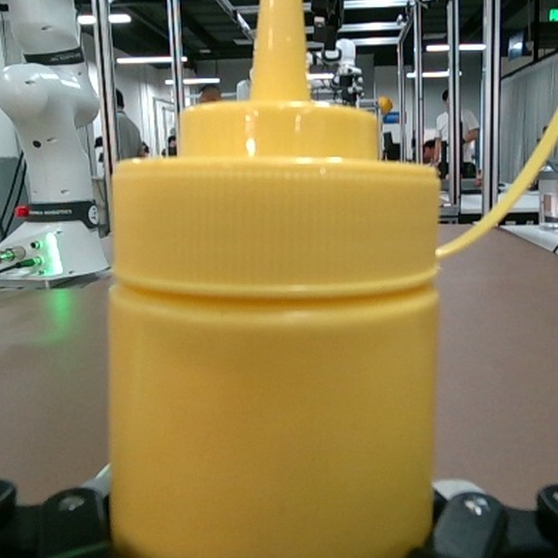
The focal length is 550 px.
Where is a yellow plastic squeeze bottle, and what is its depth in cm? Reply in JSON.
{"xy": [274, 300], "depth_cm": 7.6}
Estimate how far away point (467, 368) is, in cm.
56.0
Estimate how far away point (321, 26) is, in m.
0.967
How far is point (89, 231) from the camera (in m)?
1.065
